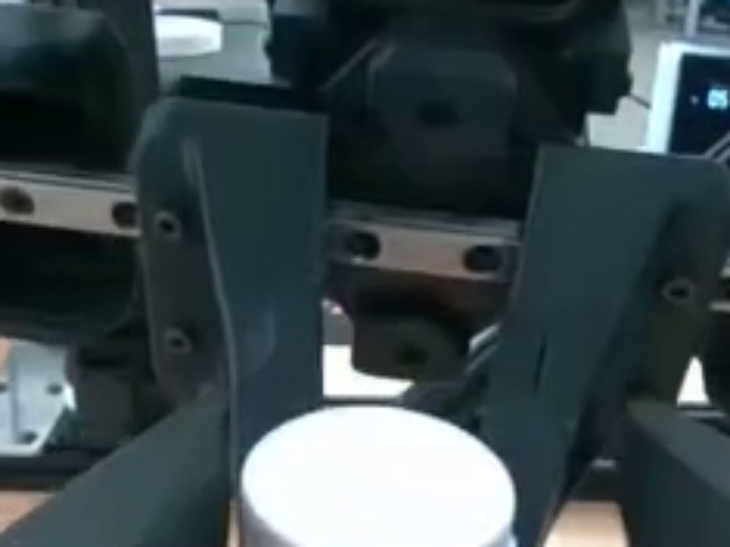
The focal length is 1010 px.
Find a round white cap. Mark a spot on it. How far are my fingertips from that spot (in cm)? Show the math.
Where the fingertips would meet: at (431, 443), depth ≈ 11.0 cm
Round white cap: at (374, 486), depth ≈ 9.4 cm
Forward = object depth − fingertip depth = 9.4 − 11.0 = -1.6 cm
Right of the fingertips ≈ -0.7 cm
Down from the fingertips ≈ 0.1 cm
Total distance = √(forward² + right² + down²) = √((-1.6)² + (-0.7)² + 0.1²) = 1.7 cm
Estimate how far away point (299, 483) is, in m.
0.094
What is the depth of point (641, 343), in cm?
14.7
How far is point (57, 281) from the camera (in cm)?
18.6
